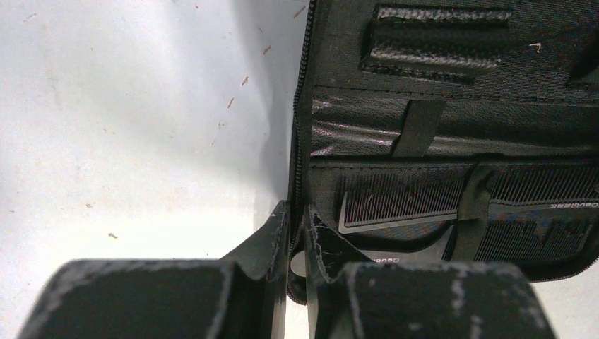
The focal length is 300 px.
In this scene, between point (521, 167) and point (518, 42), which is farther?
point (521, 167)

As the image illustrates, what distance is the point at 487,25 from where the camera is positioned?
0.12m

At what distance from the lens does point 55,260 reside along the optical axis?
144mm

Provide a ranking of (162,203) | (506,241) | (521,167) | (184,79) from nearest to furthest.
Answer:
(184,79), (162,203), (521,167), (506,241)

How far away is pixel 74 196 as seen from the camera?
0.13 m

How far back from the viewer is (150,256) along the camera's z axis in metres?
0.15

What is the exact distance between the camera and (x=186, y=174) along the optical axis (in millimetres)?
139

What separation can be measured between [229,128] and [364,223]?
0.272ft

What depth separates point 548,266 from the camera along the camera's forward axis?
204 millimetres

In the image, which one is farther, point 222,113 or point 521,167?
point 521,167

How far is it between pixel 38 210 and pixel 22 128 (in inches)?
1.49

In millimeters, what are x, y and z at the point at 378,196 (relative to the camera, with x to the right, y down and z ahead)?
(39, 14, 153)

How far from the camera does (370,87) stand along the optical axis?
0.427ft

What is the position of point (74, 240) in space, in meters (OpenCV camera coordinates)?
(-0.107, 0.033, 0.141)

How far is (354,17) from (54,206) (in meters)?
0.15

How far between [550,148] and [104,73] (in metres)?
0.22

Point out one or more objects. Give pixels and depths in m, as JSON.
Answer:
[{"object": "flat comb", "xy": [402, 201], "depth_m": 0.157}, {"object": "handled comb", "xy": [526, 240], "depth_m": 0.188}]

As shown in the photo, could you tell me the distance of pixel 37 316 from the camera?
30mm
